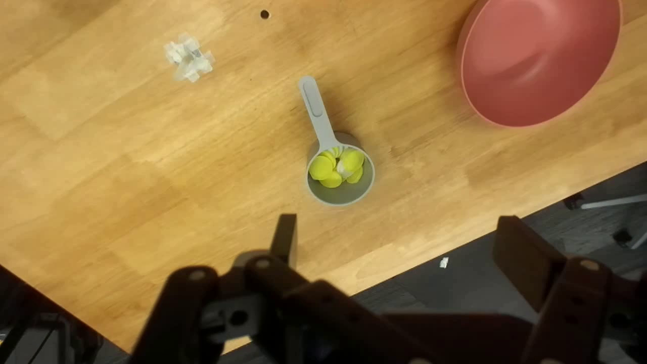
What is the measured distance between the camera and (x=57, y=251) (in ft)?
1.806

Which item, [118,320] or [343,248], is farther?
[118,320]

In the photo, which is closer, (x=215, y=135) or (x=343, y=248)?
(x=215, y=135)

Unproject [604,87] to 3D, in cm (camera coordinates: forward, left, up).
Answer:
(49.6, -37.2, 12.9)

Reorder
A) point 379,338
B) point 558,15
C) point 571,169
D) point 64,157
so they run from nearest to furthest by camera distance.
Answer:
1. point 379,338
2. point 558,15
3. point 64,157
4. point 571,169

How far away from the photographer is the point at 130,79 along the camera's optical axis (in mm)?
433

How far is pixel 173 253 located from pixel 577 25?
0.616 metres

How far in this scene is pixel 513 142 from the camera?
526 millimetres

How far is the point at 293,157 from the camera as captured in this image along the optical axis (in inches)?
19.91

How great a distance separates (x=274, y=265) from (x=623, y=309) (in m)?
0.106

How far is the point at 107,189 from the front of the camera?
50.5cm

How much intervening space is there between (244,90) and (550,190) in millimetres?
482

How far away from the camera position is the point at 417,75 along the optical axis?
0.462 metres

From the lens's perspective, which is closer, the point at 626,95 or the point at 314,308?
the point at 314,308

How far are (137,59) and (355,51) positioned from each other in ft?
0.822

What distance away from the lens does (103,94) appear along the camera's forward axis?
0.439 metres

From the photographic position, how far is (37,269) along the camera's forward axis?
0.564 metres

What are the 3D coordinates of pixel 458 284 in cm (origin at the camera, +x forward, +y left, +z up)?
(172.9, -62.3, -47.2)

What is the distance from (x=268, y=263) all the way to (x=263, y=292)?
1.0 centimetres

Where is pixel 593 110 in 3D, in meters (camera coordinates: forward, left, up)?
(0.512, -0.369, 0.101)

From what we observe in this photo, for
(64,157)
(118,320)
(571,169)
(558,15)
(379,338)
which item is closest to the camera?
(379,338)

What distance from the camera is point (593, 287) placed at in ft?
0.328

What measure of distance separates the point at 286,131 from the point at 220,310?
1.282 feet
